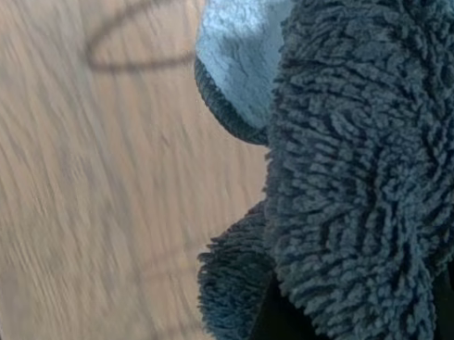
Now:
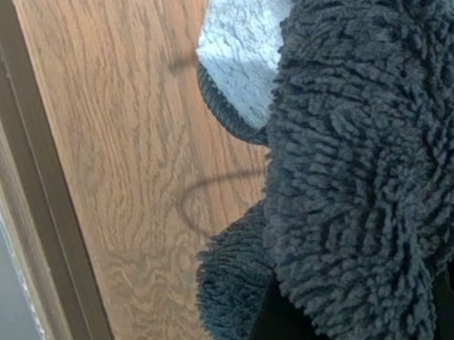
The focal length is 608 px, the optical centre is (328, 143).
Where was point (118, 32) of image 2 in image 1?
[59, 185]
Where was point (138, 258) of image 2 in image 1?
out of view
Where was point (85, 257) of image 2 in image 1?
out of view
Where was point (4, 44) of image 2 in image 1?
out of view
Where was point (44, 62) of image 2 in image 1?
out of view
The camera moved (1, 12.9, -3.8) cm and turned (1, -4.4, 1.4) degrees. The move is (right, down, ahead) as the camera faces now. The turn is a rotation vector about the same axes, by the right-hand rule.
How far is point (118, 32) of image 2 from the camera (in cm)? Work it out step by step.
In image 1: (59, 185)
Lens distortion: small
Corrected for the turn = (59, 185) rotated by (-1, 4.4, -1.4) degrees = (114, 200)
Shift in y = 200 - 32 = 168 px
Pixels from centre = 200 - 143 = 57 px
Depth = (focal length * move down - pixels from centre * move ahead) / shift = (608 * 12.9 - 57 * (-3.8)) / 168 = (7843.2 - (-216.6)) / 168 = 8059.8 / 168 = 48.0 cm
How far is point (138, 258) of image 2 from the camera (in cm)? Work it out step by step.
In image 1: out of view, so can't triangulate
Depth by eye ≈ 56.6 cm
